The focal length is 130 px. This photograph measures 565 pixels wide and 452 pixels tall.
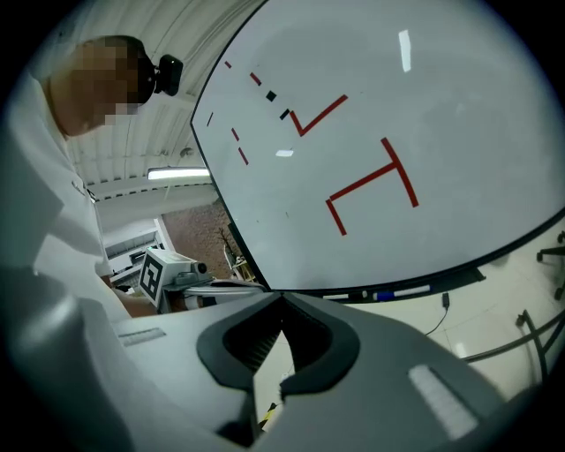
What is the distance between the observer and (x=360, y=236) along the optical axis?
0.239m

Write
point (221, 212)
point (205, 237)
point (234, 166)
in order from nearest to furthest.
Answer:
1. point (234, 166)
2. point (221, 212)
3. point (205, 237)

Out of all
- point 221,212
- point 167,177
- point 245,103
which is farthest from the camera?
point 221,212

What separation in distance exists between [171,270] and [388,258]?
361 millimetres

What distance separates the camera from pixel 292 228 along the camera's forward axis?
1.095ft

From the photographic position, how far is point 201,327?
46 millimetres

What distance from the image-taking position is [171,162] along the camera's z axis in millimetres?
1669

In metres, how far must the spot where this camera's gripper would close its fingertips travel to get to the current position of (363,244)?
0.214

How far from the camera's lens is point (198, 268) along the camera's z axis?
7.39 inches

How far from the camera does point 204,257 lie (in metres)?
3.734

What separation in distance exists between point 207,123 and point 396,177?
0.632m

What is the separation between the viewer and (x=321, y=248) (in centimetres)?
30.1

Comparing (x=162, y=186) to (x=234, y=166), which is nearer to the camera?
(x=234, y=166)

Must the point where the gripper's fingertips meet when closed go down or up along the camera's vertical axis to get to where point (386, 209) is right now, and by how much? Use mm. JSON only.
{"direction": "up", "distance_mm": 80}

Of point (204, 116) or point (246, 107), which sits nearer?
point (246, 107)

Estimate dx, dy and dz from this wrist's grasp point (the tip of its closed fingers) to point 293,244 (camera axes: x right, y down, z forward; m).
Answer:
(0.034, 0.000, 0.243)

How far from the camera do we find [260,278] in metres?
0.501

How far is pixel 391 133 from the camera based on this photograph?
151 mm

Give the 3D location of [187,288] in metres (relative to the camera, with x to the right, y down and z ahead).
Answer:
(-0.124, 0.082, 0.142)

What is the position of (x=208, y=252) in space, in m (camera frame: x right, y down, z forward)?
(-2.185, 0.797, 3.579)

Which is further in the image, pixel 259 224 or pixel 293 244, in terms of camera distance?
pixel 259 224

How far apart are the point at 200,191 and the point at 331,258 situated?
3365 mm

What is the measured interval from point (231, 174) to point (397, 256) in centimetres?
49.3

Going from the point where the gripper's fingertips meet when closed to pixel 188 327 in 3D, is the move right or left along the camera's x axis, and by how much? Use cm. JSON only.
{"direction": "left", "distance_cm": 3.4}

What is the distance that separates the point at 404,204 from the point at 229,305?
0.271 meters

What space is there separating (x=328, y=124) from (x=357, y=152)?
0.241 ft

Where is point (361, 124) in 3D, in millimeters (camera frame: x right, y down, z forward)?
(131, -168, 173)
